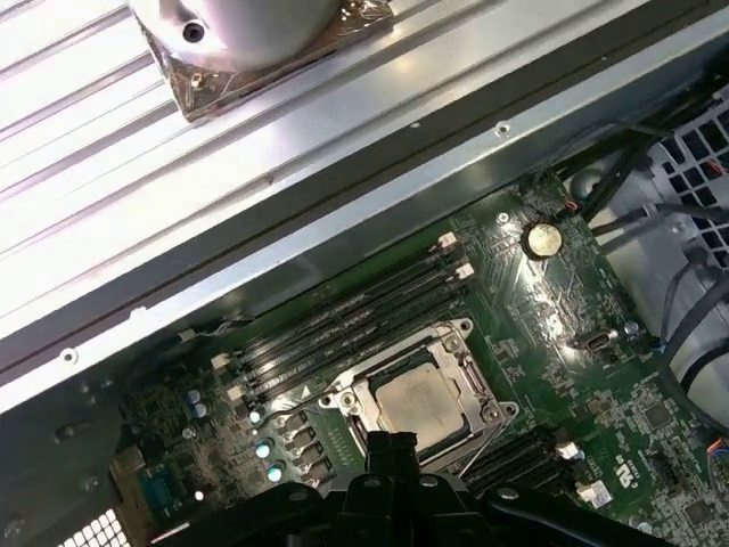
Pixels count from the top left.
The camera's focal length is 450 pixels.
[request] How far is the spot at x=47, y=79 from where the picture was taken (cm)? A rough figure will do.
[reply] 32 centimetres
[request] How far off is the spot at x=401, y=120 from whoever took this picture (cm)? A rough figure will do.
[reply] 31 centimetres
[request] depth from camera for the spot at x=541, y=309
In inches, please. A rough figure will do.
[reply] 11 inches
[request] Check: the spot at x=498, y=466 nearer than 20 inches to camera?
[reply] yep
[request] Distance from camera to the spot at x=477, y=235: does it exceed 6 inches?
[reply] yep
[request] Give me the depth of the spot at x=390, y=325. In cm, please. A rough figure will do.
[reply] 27 centimetres
